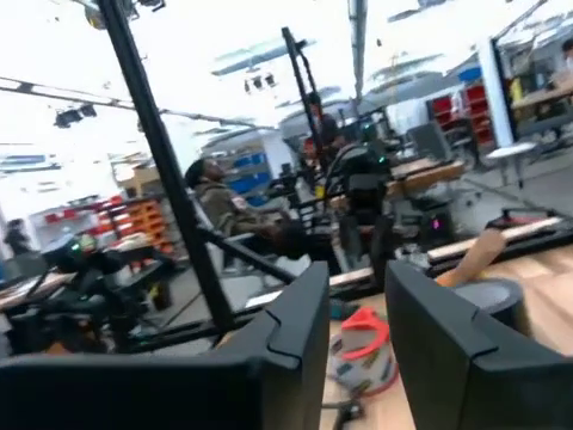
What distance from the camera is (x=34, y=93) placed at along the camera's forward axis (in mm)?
4630

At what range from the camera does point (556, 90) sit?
4.452 meters

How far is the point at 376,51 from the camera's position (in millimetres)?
4772

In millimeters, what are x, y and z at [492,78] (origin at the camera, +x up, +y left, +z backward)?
(1169, -1756, -3151)

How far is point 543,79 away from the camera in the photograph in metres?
4.524

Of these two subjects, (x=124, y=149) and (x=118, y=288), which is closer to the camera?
(x=118, y=288)

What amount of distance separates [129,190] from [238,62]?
86.16 inches

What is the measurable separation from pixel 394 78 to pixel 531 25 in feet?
5.743

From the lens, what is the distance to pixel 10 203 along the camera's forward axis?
4.762m

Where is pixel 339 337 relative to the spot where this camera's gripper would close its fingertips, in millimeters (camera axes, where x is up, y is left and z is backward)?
(-153, -55, -433)

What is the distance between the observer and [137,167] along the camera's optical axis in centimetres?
528.5

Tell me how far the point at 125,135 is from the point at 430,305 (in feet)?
18.753

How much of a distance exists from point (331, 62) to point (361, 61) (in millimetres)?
375

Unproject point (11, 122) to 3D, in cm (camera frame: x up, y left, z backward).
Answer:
(106.7, 315.4, -473.3)

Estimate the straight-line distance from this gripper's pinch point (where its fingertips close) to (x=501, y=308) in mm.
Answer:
386

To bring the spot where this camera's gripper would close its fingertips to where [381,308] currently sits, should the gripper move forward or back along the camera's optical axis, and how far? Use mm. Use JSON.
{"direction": "forward", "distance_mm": 592}

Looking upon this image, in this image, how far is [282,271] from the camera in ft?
2.607

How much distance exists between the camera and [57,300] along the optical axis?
82.2cm

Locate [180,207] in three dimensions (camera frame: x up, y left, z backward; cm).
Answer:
(1.6, 21.1, -80.5)

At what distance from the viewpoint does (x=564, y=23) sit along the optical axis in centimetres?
432.6

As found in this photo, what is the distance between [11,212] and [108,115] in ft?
5.226

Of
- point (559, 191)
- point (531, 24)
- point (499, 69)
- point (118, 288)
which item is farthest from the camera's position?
point (531, 24)

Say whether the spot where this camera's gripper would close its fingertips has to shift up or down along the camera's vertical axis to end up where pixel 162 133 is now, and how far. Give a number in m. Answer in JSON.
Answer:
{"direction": "up", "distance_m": 0.180}

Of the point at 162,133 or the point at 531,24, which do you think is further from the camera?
the point at 531,24

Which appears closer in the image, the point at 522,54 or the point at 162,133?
the point at 162,133

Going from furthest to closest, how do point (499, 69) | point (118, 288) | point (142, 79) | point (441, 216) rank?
1. point (499, 69)
2. point (441, 216)
3. point (118, 288)
4. point (142, 79)

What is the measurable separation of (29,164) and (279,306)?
5741mm
